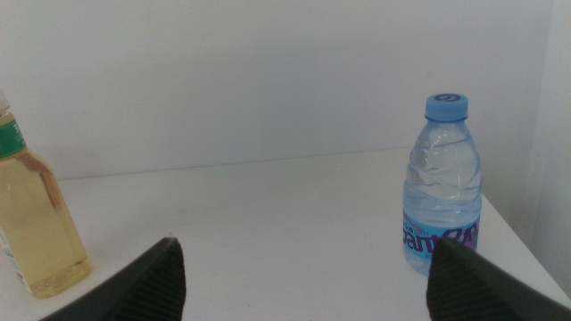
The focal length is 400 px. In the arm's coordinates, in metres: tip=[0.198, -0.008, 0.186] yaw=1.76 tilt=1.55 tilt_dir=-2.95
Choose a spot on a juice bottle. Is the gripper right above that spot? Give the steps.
Juice bottle: at (37, 222)
Where the gripper would land: below the image
Error right in the image ≈ -0.257 m
Error up in the image ≈ 0.233 m
Image right, in the arm's axes = (cos(yaw), sin(yaw)) = (cos(1.76), sin(1.76)) = (-0.188, 0.982)
Image up, in the arm's axes = (-sin(yaw), cos(yaw)) = (-0.982, -0.188)
Move = error right × image right + error up × image up = -0.257 × (-0.188, 0.982) + 0.233 × (-0.982, -0.188) = (-0.180, -0.296) m
Target = tip + move = (0.198, -0.008) + (-0.180, -0.296) = (0.018, -0.304) m
Distance to move = √((-0.180)² + (-0.296)²) = 0.346 m
Lined up (within 0.02 m)? 0.346 ≥ 0.02, so no
